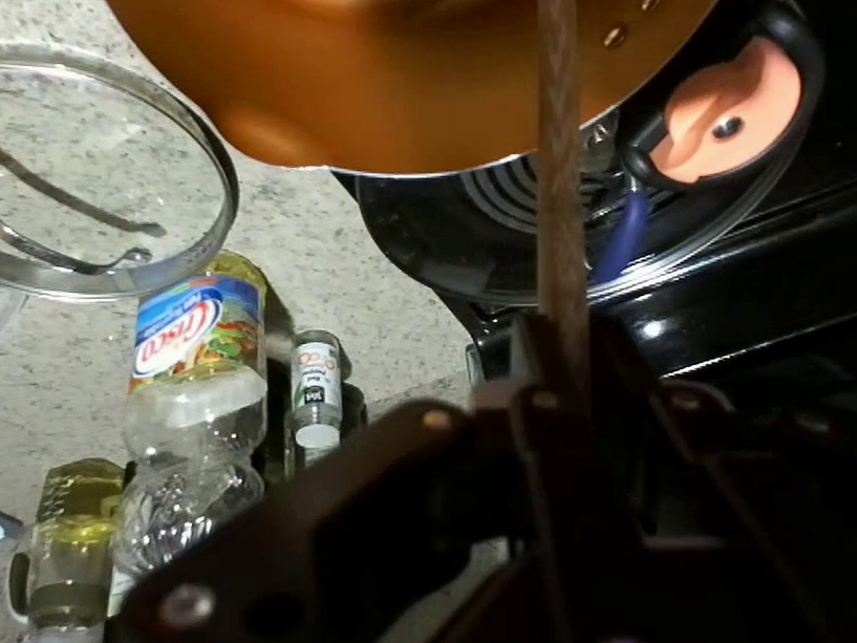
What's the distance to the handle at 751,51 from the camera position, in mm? 285
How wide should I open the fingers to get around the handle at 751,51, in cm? 5.4
